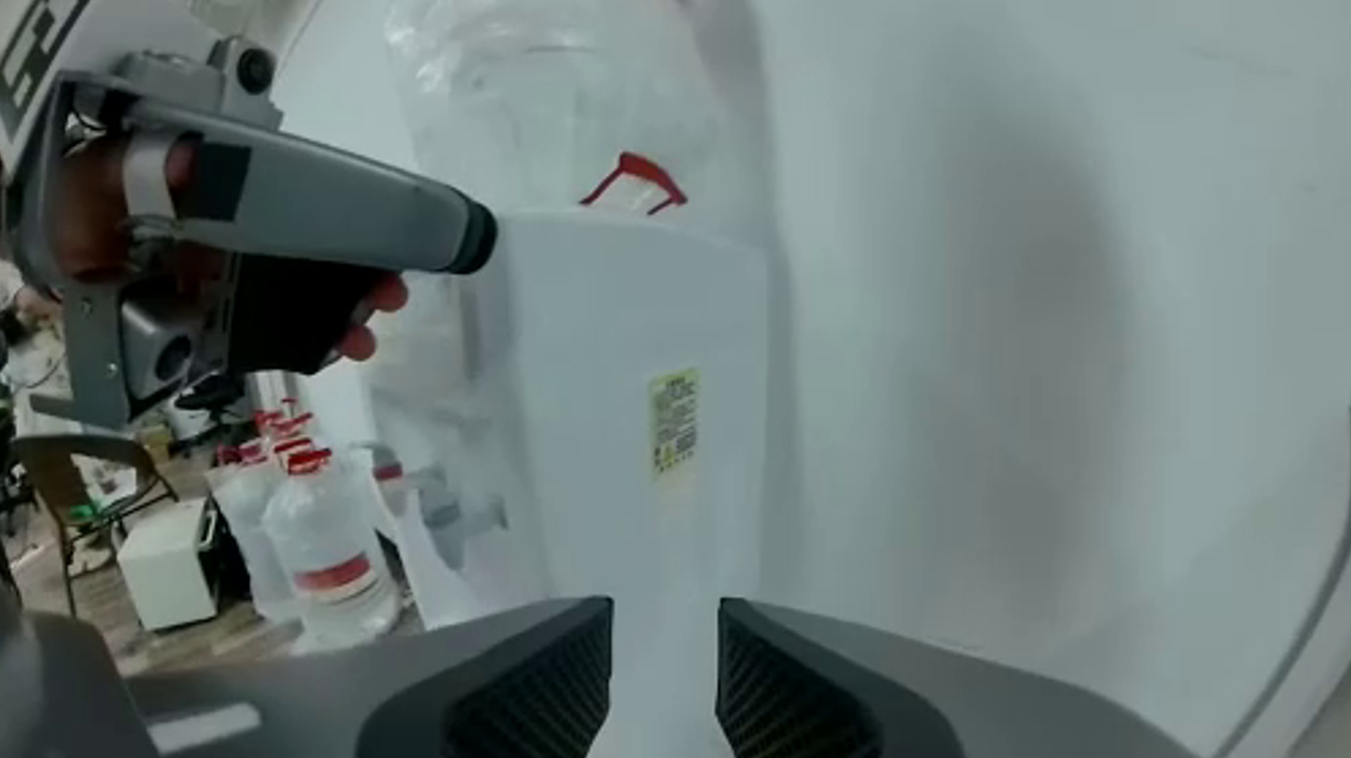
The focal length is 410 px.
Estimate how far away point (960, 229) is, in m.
0.302
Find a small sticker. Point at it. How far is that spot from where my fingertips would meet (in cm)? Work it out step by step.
Where the fingertips would meet: at (635, 592), depth ≈ 10.7 cm
Small sticker: at (672, 392), depth ≈ 27.0 cm
Forward = object depth - fingertip depth = 27.0 - 10.7 = 16.3 cm
Right of the fingertips ≈ 1.5 cm
Down from the fingertips ≈ -5.8 cm
Straight-line distance = √(forward² + right² + down²) = √(16.3² + 1.5² + (-5.8)²) = 17.4 cm
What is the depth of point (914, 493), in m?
0.368
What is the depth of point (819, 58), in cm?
32.0
